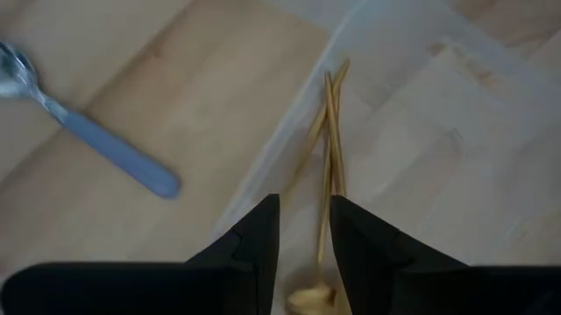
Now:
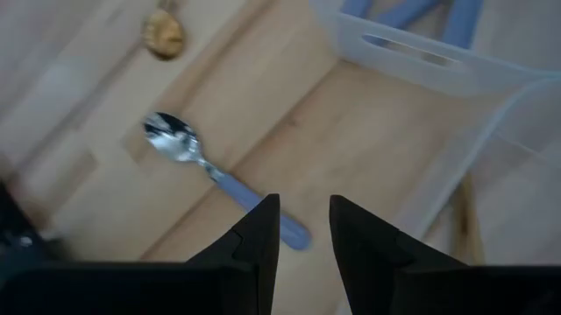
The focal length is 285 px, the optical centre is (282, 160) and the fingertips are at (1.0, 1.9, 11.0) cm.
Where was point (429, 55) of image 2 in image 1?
out of view
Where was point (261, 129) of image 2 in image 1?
[119, 59]
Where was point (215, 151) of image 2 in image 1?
[59, 84]
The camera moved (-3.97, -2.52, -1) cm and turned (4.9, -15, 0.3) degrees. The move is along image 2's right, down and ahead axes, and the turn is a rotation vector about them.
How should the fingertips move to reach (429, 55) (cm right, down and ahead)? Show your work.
In image 1: out of view, so can't triangulate
Depth ≈ 20.0 cm
Right of the camera ≈ 10.5 cm
Down from the camera ≈ -7.5 cm
Offset = (right, down, depth) - fingertips = (10.5, -7.5, 20.0) - (1.0, 1.9, 11.0) = (9.5, -9.4, 9.0) cm
Between the fingers? no
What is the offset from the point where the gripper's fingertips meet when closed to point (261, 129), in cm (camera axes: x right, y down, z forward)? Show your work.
In image 1: (119, 59)
Lens distortion: small
Corrected for the turn = (119, 59) rotated by (-4.9, 15, -0.3) degrees = (209, 95)
Shift in x = 209 - 261 = -52 px
Pixels from centre = 209 - 282 = -73 px
Depth = (focal length × move right - pixels from centre × move ahead) / shift = (285 × (-3.97) - (-73) × (-1)) / (-52) = (-1131.45 - 73) / (-52) = -1204.45 / (-52) = 23.2 cm
Right of the camera = (x - centre x) × depth / focal length = (261 - 282) × 23.2 / 285 = -1.7 cm
Down from the camera = (y - centre y) × depth / focal length = (129 - 160) × 23.2 / 285 = -2.5 cm
Offset = (right, down, depth) - fingertips = (-1.7, -2.5, 23.2) - (1.0, 1.9, 11.0) = (-2.7, -4.4, 12.2) cm
Between the fingers? no
